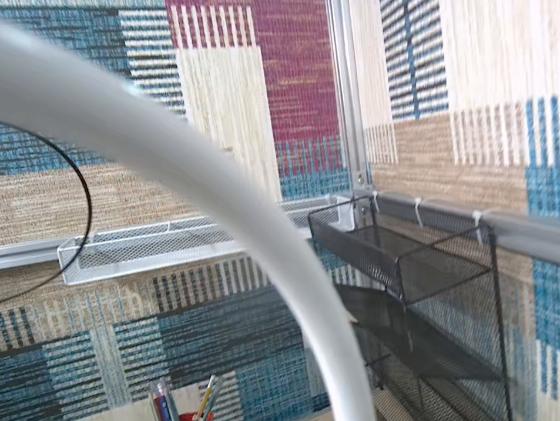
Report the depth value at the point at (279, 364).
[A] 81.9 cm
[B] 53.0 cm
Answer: A
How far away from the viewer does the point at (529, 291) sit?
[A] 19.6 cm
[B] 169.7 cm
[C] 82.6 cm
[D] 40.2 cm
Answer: D
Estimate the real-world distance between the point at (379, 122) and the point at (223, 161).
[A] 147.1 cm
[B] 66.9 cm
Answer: B
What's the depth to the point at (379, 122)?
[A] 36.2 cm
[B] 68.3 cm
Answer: B
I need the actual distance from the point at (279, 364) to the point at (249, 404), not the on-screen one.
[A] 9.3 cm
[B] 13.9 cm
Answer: A
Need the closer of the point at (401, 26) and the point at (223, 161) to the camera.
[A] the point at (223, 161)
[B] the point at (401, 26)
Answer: A
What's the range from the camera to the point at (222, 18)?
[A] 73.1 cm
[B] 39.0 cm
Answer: A
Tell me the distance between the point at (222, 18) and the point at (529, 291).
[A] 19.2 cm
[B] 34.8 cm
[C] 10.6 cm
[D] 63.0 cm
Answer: D
